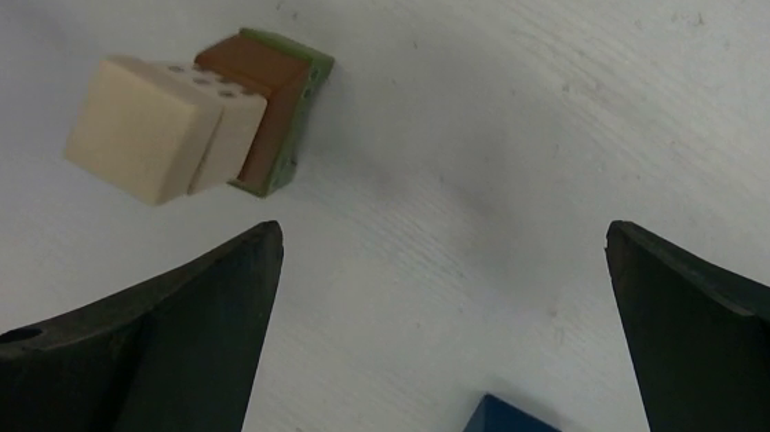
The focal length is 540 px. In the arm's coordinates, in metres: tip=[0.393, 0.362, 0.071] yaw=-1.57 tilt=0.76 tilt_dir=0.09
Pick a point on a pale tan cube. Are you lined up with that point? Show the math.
Pale tan cube: at (143, 130)
Where the gripper would land if lowered vertically: (465, 177)
Offset right in the picture ≈ -0.076 m
Offset up in the picture ≈ 0.026 m
Picture right, in the arm's axes = (cos(yaw), sin(yaw)) = (cos(-1.57), sin(-1.57)) = (0.001, -1.000)
Picture up, in the arm's axes = (-sin(yaw), cos(yaw)) = (1.000, 0.001)
Move = offset right · picture right + offset up · picture up = -0.076 · (0.001, -1.000) + 0.026 · (1.000, 0.001) = (0.026, 0.076) m
New position = tip + move = (0.393, 0.362) + (0.026, 0.076) = (0.419, 0.438) m
Length of the move = √(0.026² + 0.076²) = 0.080 m
Lined up (within 0.02 m)? 0.080 ≥ 0.02, so no
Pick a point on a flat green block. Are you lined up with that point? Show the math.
Flat green block: at (306, 102)
Where the gripper would land if lowered vertically: (465, 177)
Offset right in the picture ≈ -0.063 m
Offset up in the picture ≈ 0.032 m
Picture right, in the arm's axes = (cos(yaw), sin(yaw)) = (cos(-1.57), sin(-1.57)) = (0.001, -1.000)
Picture up, in the arm's axes = (-sin(yaw), cos(yaw)) = (1.000, 0.001)
Move = offset right · picture right + offset up · picture up = -0.063 · (0.001, -1.000) + 0.032 · (1.000, 0.001) = (0.032, 0.063) m
New position = tip + move = (0.393, 0.362) + (0.032, 0.063) = (0.425, 0.425) m
Length of the move = √(0.032² + 0.063²) = 0.071 m
Lined up (within 0.02 m)? 0.071 ≥ 0.02, so no
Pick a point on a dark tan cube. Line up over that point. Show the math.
Dark tan cube: at (256, 74)
Where the gripper would land if lowered vertically: (465, 177)
Offset right in the picture ≈ -0.066 m
Offset up in the picture ≈ 0.042 m
Picture right, in the arm's axes = (cos(yaw), sin(yaw)) = (cos(-1.57), sin(-1.57)) = (0.001, -1.000)
Picture up, in the arm's axes = (-sin(yaw), cos(yaw)) = (1.000, 0.001)
Move = offset right · picture right + offset up · picture up = -0.066 · (0.001, -1.000) + 0.042 · (1.000, 0.001) = (0.042, 0.066) m
New position = tip + move = (0.393, 0.362) + (0.042, 0.066) = (0.435, 0.428) m
Length of the move = √(0.042² + 0.066²) = 0.078 m
Already lined up (within 0.02 m)? 0.078 ≥ 0.02, so no
